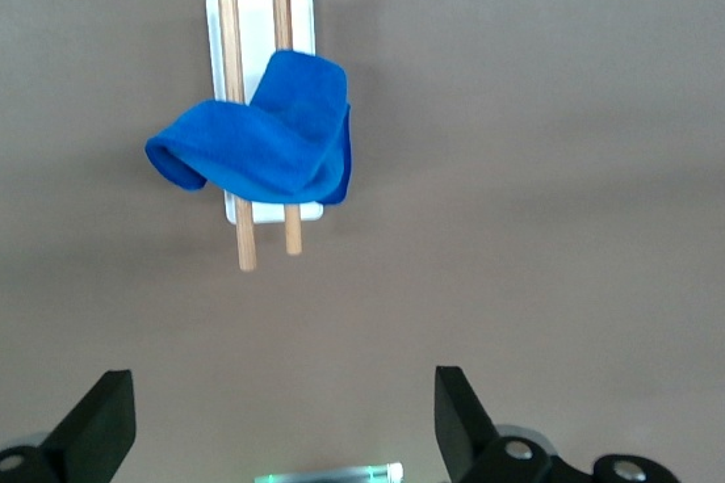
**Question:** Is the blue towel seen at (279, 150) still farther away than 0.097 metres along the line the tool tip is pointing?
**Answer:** Yes

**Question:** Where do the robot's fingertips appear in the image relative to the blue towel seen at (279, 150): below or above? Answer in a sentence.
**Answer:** The robot's fingertips appear below the blue towel seen at (279, 150) in the image.

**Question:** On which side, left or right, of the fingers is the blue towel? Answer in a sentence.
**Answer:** Horizontally, the blue towel is offset from the gripper to the left.

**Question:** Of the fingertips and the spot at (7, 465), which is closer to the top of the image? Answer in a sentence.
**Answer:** The fingertips are nearer the top of the image than the spot at (7, 465).

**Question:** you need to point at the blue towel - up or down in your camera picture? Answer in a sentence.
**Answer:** In the wrist camera frame, the gripper points at the blue towel by going up.

